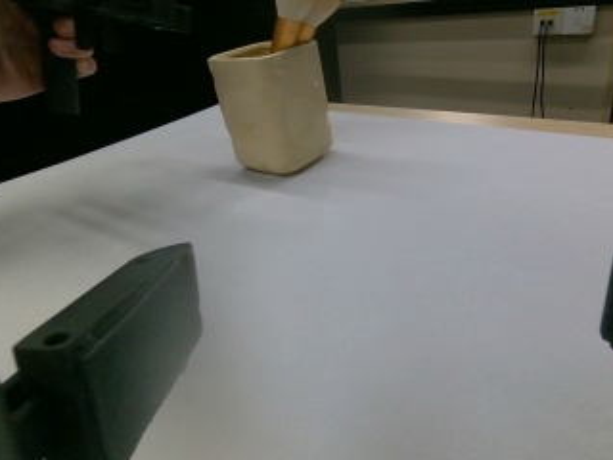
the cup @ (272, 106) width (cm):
9.8
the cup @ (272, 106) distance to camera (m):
0.356
